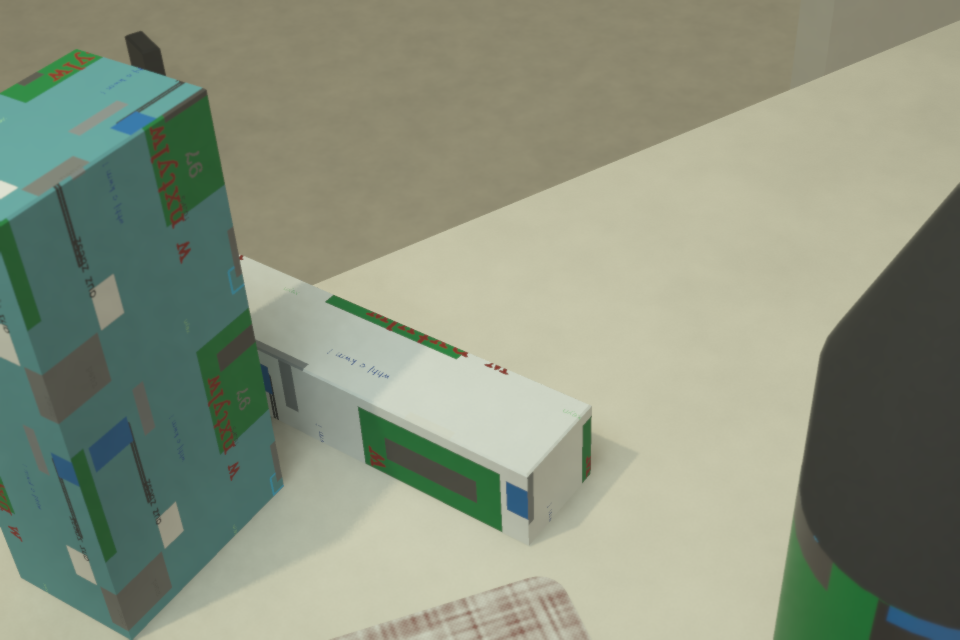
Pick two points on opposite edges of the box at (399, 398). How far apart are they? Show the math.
True size: about 5.7 cm
Opposite edges: (371, 465), (427, 335)
Apparent size = sqrt((427 - 371)^2 + (465 - 335)^2) = 142 px
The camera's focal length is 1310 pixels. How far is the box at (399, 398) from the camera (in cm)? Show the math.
Depth = focal length * true size / apparent size = 1310 * 5.7 / 142 = 52.6 cm
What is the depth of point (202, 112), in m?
0.415
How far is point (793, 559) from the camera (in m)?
0.320
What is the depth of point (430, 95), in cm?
259.1
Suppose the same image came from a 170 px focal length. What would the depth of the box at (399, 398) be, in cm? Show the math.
Depth = focal length * true size / apparent size = 170 * 5.7 / 142 = 6.8 cm
